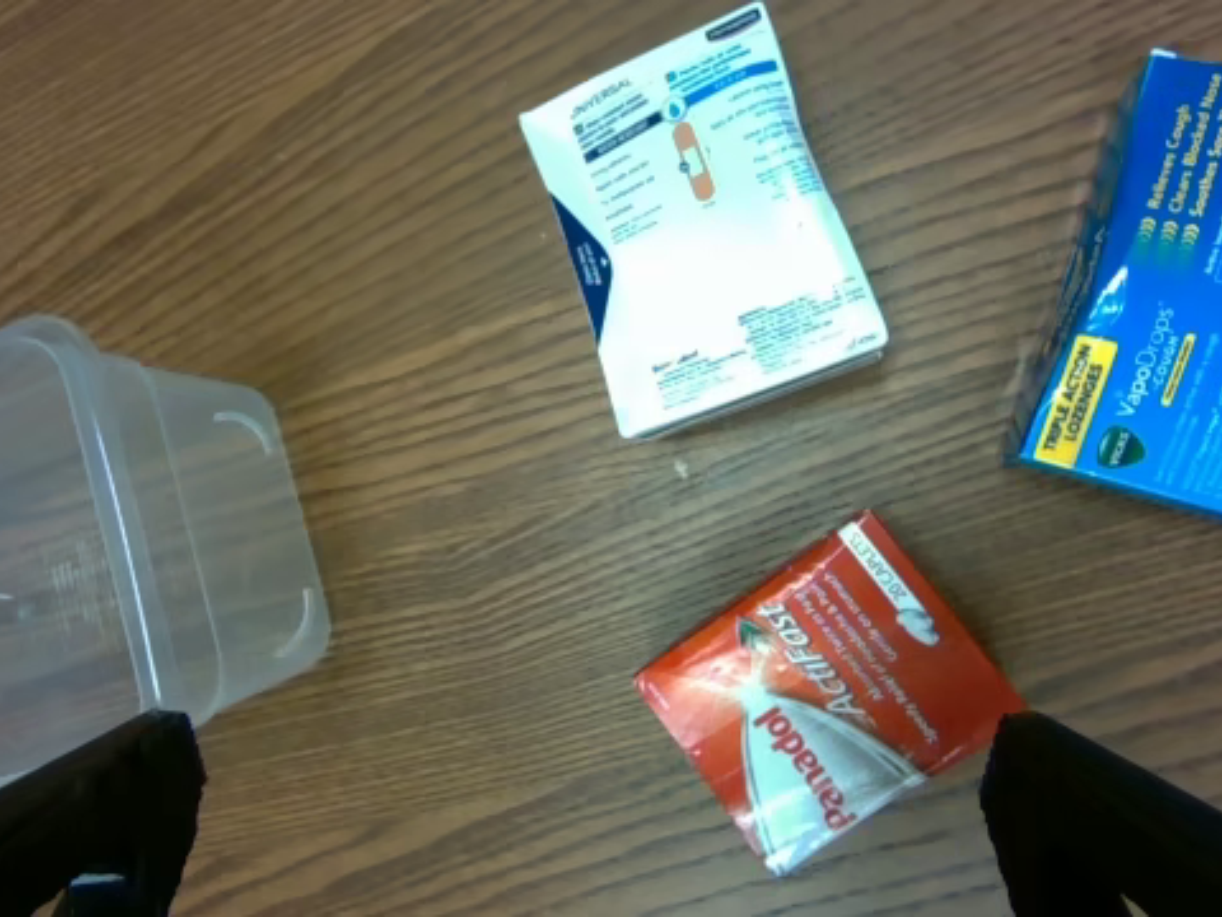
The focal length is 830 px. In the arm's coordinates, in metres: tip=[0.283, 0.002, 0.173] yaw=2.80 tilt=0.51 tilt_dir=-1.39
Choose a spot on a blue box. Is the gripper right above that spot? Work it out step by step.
Blue box: at (1213, 385)
Where the gripper would land: (733, 565)
Gap right in the picture ≈ 0.123 m
Gap up in the picture ≈ 0.054 m
Picture right, in the arm's axes = (cos(yaw), sin(yaw)) = (cos(2.80), sin(2.80)) = (-0.942, 0.335)
Picture up, in the arm's axes = (-sin(yaw), cos(yaw)) = (-0.335, -0.942)
Move = gap right * picture right + gap up * picture up = 0.123 * (-0.942, 0.335) + 0.054 * (-0.335, -0.942) = (-0.134, -0.010) m
Goal = tip + move = (0.283, 0.002) + (-0.134, -0.010) = (0.149, -0.008) m
Length of the move = sqrt((-0.134)^2 + (-0.010)^2) = 0.134 m
Lined up (within 0.02 m)? 0.134 >= 0.02, so no
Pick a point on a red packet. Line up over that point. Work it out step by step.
Red packet: at (828, 691)
Where the gripper would land: (733, 565)
Gap right in the picture ≈ 0.030 m
Gap up in the picture ≈ -0.031 m
Picture right, in the arm's axes = (cos(yaw), sin(yaw)) = (cos(2.80), sin(2.80)) = (-0.942, 0.335)
Picture up, in the arm's axes = (-sin(yaw), cos(yaw)) = (-0.335, -0.942)
Move = gap right * picture right + gap up * picture up = 0.030 * (-0.942, 0.335) + (-0.031) * (-0.335, -0.942) = (-0.018, 0.039) m
Goal = tip + move = (0.283, 0.002) + (-0.018, 0.039) = (0.265, 0.041) m
Length of the move = sqrt((-0.018)^2 + 0.039^2) = 0.043 m
Lined up before the move (within 0.02 m)? 0.043 >= 0.02, so no
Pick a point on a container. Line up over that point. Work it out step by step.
Container: at (42, 505)
Where the gripper would land: (733, 565)
Gap right in the picture ≈ -0.297 m
Gap up in the picture ≈ 0.012 m
Picture right, in the arm's axes = (cos(yaw), sin(yaw)) = (cos(2.80), sin(2.80)) = (-0.942, 0.335)
Picture up, in the arm's axes = (-sin(yaw), cos(yaw)) = (-0.335, -0.942)
Move = gap right * picture right + gap up * picture up = -0.297 * (-0.942, 0.335) + 0.012 * (-0.335, -0.942) = (0.276, -0.111) m
Goal = tip + move = (0.283, 0.002) + (0.276, -0.111) = (0.559, -0.109) m
Length of the move = sqrt(0.276^2 + (-0.111)^2) = 0.297 m
Lined up before the move (within 0.02 m)? 0.297 >= 0.02, so no
